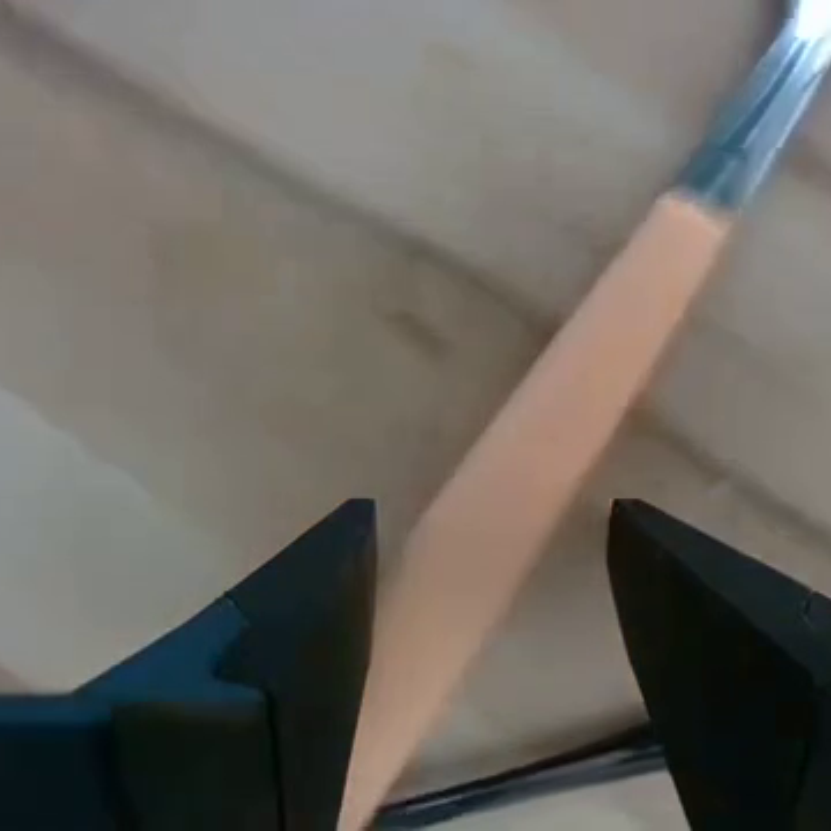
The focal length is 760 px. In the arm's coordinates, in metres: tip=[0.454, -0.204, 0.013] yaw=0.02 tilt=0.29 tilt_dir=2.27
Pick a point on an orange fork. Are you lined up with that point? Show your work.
Orange fork: pixel (564, 439)
Where the gripper would land: (512, 543)
Error right in the picture ≈ 0.006 m
Error up in the picture ≈ 0.016 m
Picture right, in the arm's axes = (cos(yaw), sin(yaw)) = (cos(0.02), sin(0.02)) = (1.000, 0.020)
Picture up, in the arm's axes = (-sin(yaw), cos(yaw)) = (-0.020, 1.000)
Move = error right × picture right + error up × picture up = 0.006 × (1.000, 0.020) + 0.016 × (-0.020, 1.000) = (0.006, 0.016) m
Target = tip + move = (0.454, -0.204) + (0.006, 0.016) = (0.460, -0.188) m
Length of the move = √(0.006² + 0.016²) = 0.017 m
Lined up (within 0.02 m)? 0.017 < 0.02, so yes
